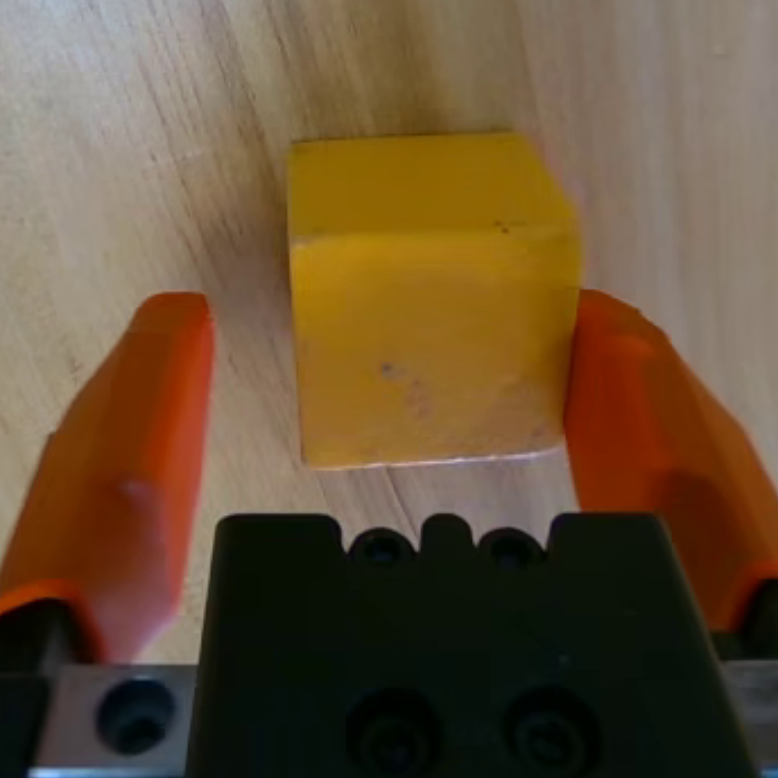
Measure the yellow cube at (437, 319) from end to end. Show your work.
Real span: about 5.3 cm
Edge pixels: (428, 135), (445, 461)
Span in pixels = sqrt((445 - 428)^2 + (461 - 135)^2) = 326 px
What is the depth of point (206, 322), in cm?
13.4
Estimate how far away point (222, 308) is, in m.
0.166
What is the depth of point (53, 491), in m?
0.100
